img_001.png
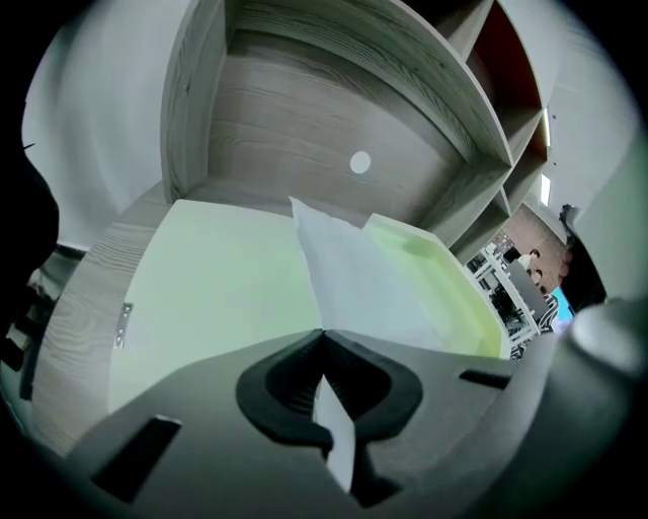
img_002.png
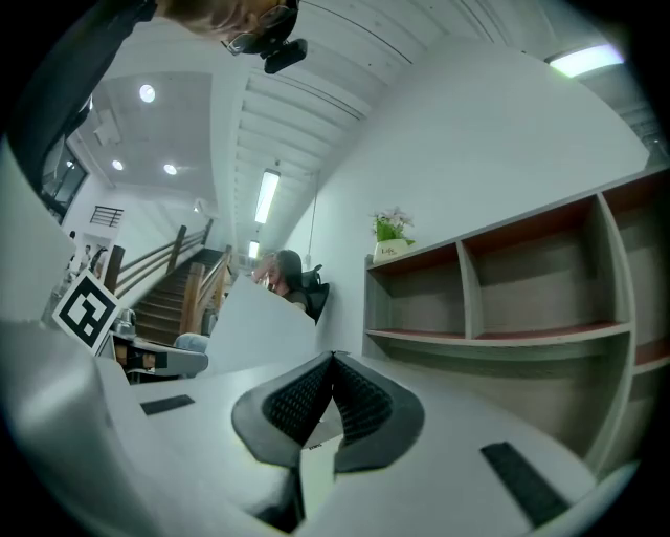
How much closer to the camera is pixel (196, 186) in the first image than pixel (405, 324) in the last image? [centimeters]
30.0 centimeters
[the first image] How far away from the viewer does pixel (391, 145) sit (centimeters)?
27.1 centimeters
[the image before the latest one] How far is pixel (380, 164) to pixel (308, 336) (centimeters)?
36.1 centimeters
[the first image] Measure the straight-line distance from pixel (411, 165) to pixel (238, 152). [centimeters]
38.4 centimeters
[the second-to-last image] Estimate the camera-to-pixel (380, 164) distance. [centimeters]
30.2 centimeters
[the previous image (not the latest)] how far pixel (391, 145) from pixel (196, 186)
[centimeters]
38.9 centimeters
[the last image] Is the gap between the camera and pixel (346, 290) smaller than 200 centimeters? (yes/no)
yes
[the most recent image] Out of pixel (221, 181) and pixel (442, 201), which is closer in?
pixel (442, 201)
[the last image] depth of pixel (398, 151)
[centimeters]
69.8 centimeters
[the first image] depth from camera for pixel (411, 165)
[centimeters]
30.9 centimeters
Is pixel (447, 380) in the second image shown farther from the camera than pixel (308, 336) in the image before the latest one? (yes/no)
yes
